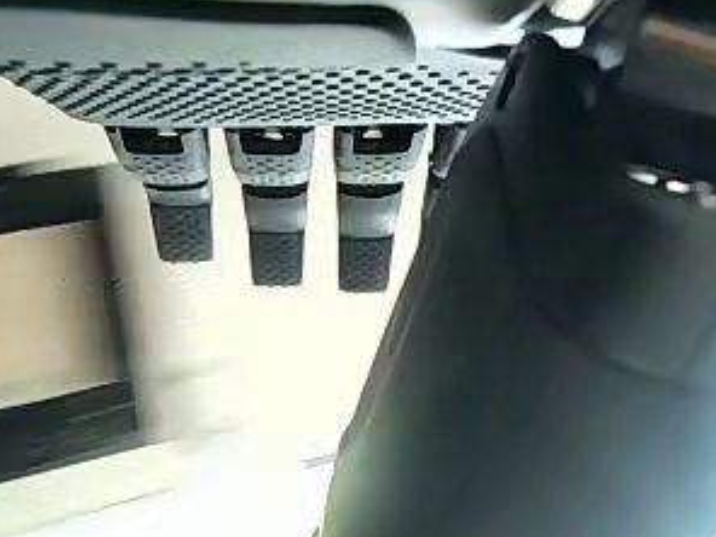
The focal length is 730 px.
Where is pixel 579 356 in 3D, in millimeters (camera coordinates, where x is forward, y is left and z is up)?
(62, -18, -7)

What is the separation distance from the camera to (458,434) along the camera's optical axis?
0.225ft

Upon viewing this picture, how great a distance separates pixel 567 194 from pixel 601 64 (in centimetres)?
1.0

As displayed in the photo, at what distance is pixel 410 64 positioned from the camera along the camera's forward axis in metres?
0.071

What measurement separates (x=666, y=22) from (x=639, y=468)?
0.037m

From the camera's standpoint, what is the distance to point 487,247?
65 millimetres

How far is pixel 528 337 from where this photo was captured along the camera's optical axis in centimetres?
6.3

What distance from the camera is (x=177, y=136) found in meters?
0.132

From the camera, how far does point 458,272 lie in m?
0.067

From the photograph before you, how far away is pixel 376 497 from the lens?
0.254 feet

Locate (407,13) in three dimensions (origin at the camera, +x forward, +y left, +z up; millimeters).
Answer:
(58, -4, 20)

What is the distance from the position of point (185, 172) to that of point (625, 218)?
110 mm

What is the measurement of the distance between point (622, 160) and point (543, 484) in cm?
3.0

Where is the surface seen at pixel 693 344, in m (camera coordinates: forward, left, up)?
(0.060, -0.027, -0.006)

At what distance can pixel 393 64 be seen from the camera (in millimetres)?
71

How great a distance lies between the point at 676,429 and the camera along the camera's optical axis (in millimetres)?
63
